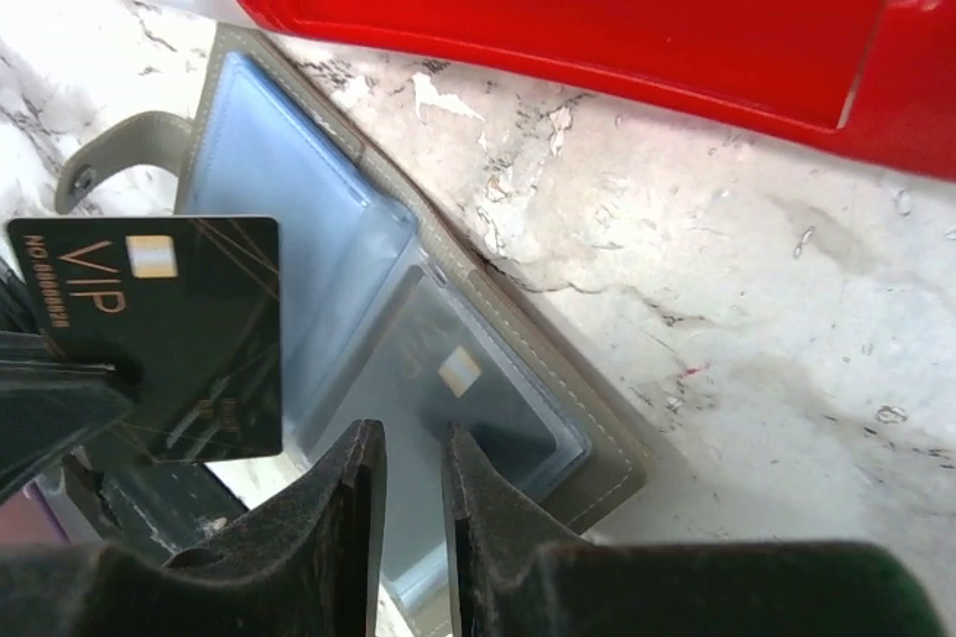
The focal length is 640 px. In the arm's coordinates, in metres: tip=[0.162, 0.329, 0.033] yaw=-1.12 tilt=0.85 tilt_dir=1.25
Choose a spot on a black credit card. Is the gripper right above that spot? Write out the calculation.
Black credit card: at (152, 286)
Where the gripper would land: (435, 423)
Error right in the picture ≈ -0.047 m
Error up in the picture ≈ 0.036 m
Picture right, in the arm's axes = (cos(yaw), sin(yaw)) = (cos(-1.12), sin(-1.12)) = (0.436, -0.900)
Picture up, in the arm's axes = (-sin(yaw), cos(yaw)) = (0.900, 0.436)
Move = error right × picture right + error up × picture up = -0.047 × (0.436, -0.900) + 0.036 × (0.900, 0.436) = (0.012, 0.058) m
Goal = tip + move = (0.162, 0.329) + (0.012, 0.058) = (0.174, 0.387) m
Length of the move = √(0.012² + 0.058²) = 0.059 m
Lined up (within 0.02 m)? 0.059 ≥ 0.02, so no
